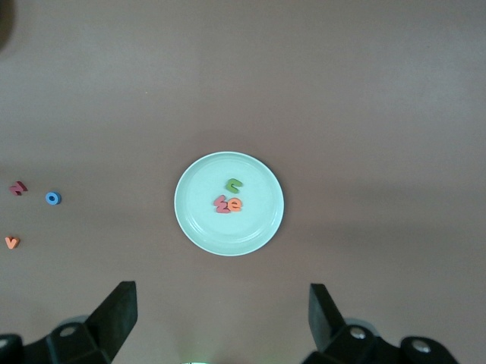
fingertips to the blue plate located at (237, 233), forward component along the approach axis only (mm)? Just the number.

394

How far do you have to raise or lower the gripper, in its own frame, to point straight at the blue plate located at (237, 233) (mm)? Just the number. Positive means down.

82

